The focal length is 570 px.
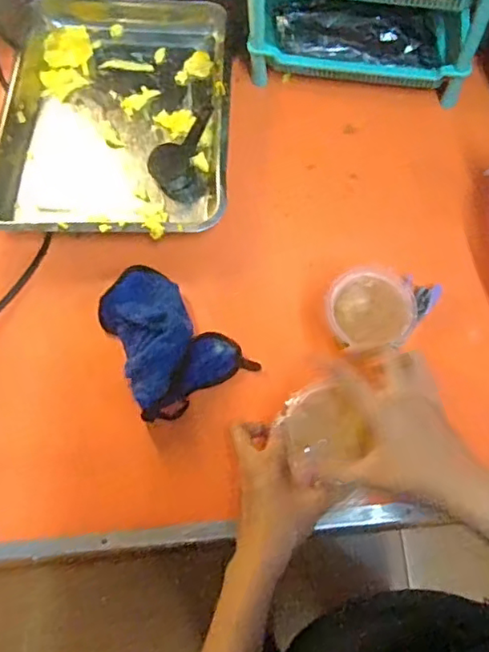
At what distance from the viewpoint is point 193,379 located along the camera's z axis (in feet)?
2.035

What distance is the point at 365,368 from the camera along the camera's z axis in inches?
18.95

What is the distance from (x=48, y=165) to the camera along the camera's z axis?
743 mm

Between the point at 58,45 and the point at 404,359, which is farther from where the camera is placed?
the point at 58,45

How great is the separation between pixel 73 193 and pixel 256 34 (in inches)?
12.38

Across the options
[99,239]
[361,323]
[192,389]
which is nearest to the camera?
[361,323]

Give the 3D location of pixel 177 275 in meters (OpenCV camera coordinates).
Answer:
(-0.078, -0.062, 0.687)

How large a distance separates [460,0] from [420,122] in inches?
7.27

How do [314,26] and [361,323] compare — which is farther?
[314,26]

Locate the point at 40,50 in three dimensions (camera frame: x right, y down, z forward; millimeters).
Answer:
(-281, -383, 787)

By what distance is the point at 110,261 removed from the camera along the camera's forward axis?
68.5 centimetres

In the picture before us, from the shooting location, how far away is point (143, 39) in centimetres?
81.7

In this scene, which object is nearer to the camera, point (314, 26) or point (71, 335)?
point (71, 335)

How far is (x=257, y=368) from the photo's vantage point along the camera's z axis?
643 mm

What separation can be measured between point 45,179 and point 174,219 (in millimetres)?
172

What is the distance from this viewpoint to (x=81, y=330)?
668 mm

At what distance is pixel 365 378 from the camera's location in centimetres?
47.9

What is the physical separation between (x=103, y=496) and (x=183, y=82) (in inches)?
21.30

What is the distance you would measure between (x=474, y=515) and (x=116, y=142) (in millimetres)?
615

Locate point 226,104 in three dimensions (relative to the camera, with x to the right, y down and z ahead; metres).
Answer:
(-0.024, -0.291, 0.723)

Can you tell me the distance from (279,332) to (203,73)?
39.6 centimetres

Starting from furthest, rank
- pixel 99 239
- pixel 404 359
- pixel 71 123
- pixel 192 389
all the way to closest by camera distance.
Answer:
pixel 71 123 > pixel 99 239 > pixel 192 389 > pixel 404 359

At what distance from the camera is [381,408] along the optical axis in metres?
0.467
